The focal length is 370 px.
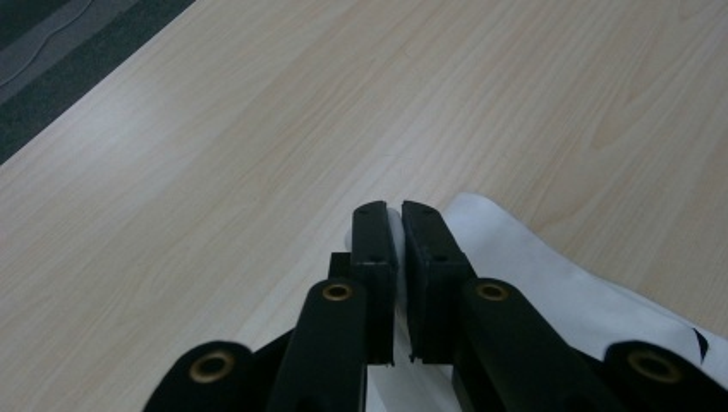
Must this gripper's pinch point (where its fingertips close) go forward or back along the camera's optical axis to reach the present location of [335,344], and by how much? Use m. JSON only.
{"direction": "back", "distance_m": 0.056}

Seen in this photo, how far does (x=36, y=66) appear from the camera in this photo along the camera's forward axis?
1176 millimetres

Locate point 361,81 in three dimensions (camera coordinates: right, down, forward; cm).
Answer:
(-0.1, -9.7, 29.2)

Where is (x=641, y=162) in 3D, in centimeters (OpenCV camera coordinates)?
(19.2, -3.0, 25.4)

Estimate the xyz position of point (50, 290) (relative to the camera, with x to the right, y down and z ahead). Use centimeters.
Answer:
(-20.9, 5.8, 24.8)

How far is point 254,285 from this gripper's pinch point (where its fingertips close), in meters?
0.157

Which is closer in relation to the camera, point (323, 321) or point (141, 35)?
point (323, 321)

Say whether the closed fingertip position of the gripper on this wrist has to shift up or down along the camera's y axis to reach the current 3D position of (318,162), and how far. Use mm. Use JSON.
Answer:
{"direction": "up", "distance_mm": 38}

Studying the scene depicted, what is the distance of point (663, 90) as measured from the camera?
27.3cm

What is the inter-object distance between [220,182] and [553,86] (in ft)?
0.848

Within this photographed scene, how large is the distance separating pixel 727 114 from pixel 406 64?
0.232m

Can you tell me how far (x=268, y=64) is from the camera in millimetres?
304

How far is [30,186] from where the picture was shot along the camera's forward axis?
27.7 cm

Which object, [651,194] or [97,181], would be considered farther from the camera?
[97,181]

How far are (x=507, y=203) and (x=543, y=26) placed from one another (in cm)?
16.2

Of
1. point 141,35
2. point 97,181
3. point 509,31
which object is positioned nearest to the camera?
point 97,181

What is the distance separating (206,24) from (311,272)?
242 millimetres

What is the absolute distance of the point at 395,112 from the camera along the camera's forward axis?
0.918ft

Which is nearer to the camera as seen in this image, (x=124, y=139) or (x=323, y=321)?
(x=323, y=321)

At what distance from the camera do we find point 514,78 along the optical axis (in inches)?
11.20

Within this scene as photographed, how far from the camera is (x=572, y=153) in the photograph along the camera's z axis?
0.259 meters

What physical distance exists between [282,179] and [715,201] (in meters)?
0.288

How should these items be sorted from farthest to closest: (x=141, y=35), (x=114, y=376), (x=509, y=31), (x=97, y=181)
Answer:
(x=141, y=35) > (x=509, y=31) > (x=97, y=181) > (x=114, y=376)

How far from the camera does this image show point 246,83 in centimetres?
29.9

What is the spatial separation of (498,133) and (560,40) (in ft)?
0.339

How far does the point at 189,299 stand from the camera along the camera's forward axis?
240 millimetres

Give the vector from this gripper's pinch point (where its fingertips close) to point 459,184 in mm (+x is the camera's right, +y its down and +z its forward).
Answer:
(56, -21, 144)
